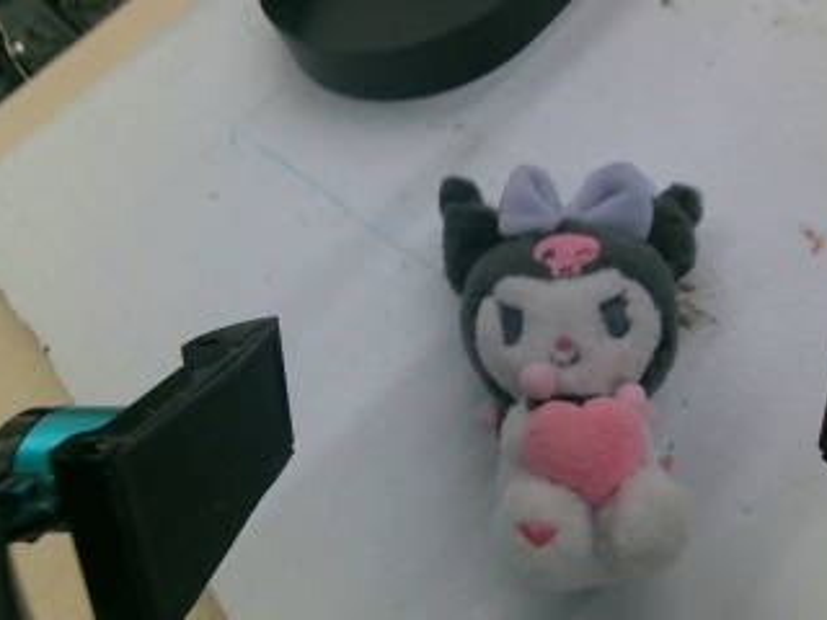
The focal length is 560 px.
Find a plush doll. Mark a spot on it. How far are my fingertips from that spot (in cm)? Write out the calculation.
Where the fingertips would meet: at (546, 347), depth ~ 11.4 cm
Plush doll: at (564, 272), depth ~ 15.6 cm
Ahead = object depth - fingertip depth = 15.6 - 11.4 = 4.2 cm
Right of the fingertips ~ 0.9 cm
Down from the fingertips ~ -1.8 cm
Straight-line distance = sqrt(ahead**2 + right**2 + down**2) = sqrt(4.2**2 + 0.9**2 + (-1.8)**2) = 4.7 cm
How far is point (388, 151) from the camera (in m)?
0.254
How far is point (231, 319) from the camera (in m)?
0.233
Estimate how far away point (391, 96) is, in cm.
26.3
